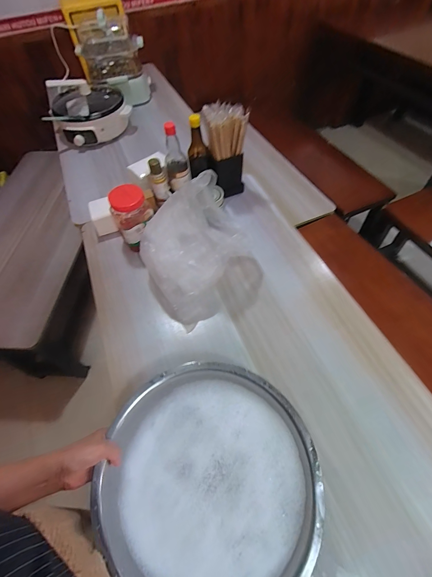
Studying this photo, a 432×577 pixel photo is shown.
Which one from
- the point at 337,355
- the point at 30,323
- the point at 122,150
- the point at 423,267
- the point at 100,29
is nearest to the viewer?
the point at 337,355

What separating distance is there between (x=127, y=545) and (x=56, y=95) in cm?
165.6

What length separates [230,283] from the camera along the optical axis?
746 millimetres

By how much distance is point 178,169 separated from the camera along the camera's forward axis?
872 mm

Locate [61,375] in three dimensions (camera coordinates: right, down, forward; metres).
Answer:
(-0.766, 0.429, 1.402)

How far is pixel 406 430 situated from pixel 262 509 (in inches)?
13.77

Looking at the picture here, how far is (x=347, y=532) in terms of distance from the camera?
0.50m

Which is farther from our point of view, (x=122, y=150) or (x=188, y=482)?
(x=122, y=150)

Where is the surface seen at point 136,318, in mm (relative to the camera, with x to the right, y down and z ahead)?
(-203, 76, 726)

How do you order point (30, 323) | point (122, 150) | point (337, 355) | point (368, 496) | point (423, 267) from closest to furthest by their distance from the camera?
point (368, 496), point (337, 355), point (30, 323), point (122, 150), point (423, 267)

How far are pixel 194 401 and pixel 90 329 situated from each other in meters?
1.18

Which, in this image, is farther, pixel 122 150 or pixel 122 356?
pixel 122 150

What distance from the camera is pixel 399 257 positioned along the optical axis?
1718mm

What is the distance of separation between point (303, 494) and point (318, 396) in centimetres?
24.8

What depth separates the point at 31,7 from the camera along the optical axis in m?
1.74

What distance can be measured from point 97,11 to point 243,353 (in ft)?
5.88

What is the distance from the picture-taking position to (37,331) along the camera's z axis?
1051 mm

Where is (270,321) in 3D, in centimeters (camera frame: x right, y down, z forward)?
(13.9, 8.3, 72.0)

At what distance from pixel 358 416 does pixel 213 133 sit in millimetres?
778

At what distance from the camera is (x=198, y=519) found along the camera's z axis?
0.43 metres

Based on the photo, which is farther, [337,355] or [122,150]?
[122,150]

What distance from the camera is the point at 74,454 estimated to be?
1.368 ft

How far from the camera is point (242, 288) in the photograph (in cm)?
74.5
